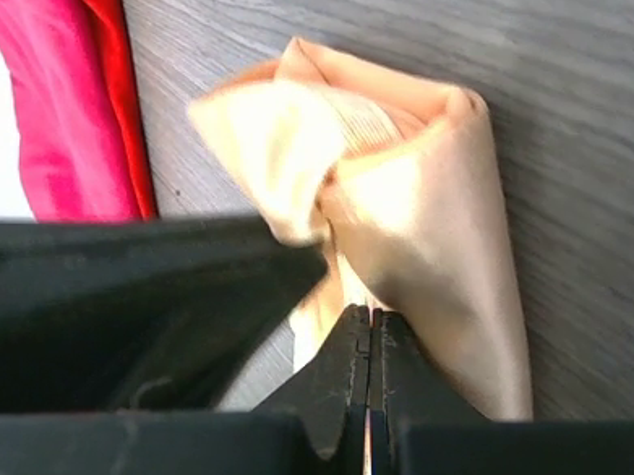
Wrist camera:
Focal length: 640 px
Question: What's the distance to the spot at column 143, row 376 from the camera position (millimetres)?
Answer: 131 mm

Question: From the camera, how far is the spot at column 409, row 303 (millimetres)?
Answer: 120 mm

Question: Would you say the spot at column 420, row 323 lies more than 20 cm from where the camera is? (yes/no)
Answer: no

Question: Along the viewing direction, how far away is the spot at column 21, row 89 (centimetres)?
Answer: 47.5 cm

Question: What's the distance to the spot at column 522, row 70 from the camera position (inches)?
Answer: 3.9 in

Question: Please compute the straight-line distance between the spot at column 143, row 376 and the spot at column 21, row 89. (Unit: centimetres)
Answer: 40.8 cm

